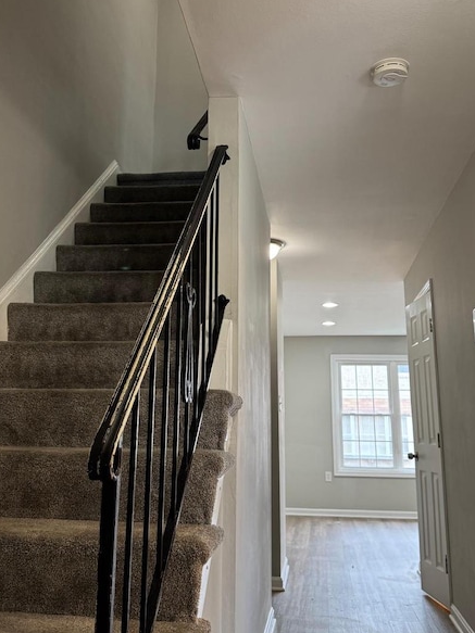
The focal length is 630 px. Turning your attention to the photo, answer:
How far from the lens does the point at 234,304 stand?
254cm

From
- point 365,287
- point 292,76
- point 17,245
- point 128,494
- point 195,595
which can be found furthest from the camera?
point 365,287

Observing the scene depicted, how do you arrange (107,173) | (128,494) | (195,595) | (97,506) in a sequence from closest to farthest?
1. (128,494)
2. (195,595)
3. (97,506)
4. (107,173)

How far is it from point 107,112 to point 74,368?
2.48m

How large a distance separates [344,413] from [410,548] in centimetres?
313

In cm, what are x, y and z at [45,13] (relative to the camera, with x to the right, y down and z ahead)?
(-104, -164, 333)

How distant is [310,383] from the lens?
9.76m

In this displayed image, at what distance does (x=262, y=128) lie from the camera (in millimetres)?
2903

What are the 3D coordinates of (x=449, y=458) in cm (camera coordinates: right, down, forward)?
(132, 88, 403)

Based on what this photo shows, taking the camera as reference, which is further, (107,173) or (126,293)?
(107,173)

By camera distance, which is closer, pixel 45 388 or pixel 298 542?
pixel 45 388

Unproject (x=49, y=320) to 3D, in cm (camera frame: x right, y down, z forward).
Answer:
(-85, 2, 285)

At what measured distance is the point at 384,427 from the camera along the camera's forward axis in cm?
957

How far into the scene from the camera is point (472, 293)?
3.25 metres

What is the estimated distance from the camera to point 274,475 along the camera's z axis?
4853 millimetres

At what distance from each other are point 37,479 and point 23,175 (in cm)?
169

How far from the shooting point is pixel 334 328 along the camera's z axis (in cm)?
911

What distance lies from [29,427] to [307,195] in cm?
220

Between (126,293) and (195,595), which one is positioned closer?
(195,595)

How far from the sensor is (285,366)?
982 centimetres

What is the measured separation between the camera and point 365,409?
31.7 ft

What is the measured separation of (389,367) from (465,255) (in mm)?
6533

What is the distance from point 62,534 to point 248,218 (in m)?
1.67
